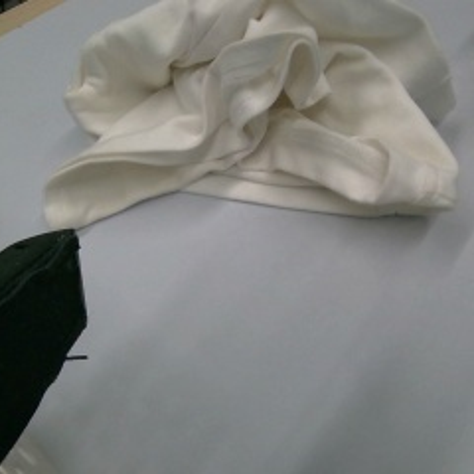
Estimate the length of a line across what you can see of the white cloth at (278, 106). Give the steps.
Physical size ≈ 21.9 cm
Edge pixels: (74, 115), (453, 100)
Size in the image = √((453 − 74)² + (115 − 100)²) = 379 px
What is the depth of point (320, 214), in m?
0.23
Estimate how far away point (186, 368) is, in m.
0.18
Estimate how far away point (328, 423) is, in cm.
16.4
